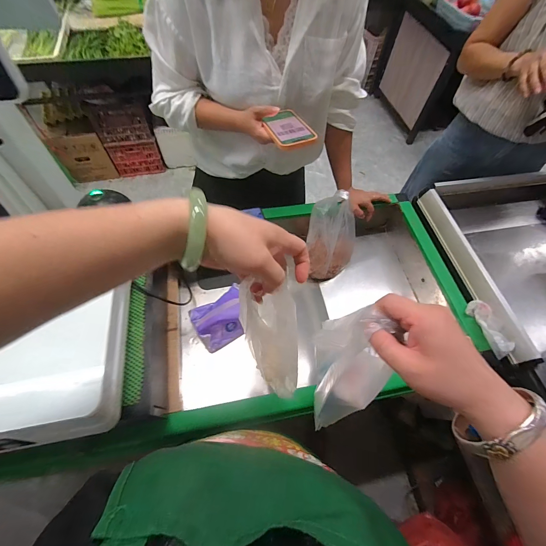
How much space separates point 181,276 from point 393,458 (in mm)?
1260

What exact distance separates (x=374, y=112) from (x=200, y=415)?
2670 mm

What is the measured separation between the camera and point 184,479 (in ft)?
0.731

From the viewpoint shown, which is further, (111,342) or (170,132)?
(170,132)

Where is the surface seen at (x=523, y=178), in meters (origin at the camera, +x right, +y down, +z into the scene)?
(0.816, -0.309, 0.916)

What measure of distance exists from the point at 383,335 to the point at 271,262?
4.59 inches

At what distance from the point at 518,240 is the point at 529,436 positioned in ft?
3.182

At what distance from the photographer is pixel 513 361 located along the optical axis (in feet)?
2.044

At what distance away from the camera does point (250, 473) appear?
0.803ft

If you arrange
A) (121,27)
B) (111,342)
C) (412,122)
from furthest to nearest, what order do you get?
(412,122) > (121,27) > (111,342)

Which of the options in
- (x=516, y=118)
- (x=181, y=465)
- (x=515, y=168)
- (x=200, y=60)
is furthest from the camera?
(x=515, y=168)

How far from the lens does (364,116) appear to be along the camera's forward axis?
7.528 ft

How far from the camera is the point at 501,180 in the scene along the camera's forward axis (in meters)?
0.916

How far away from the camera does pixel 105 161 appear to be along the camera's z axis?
75.35 inches

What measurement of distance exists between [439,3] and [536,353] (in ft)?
7.854

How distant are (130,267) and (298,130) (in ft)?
1.496

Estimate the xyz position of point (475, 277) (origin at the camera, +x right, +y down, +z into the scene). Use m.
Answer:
(0.509, 0.010, 0.706)

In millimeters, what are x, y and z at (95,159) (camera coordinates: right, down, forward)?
(-1181, -756, 1876)

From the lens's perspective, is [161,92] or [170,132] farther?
[170,132]

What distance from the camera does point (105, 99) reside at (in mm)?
1605

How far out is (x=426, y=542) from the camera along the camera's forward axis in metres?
0.884

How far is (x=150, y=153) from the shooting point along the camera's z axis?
1.966 metres

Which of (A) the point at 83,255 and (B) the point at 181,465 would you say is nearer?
(A) the point at 83,255
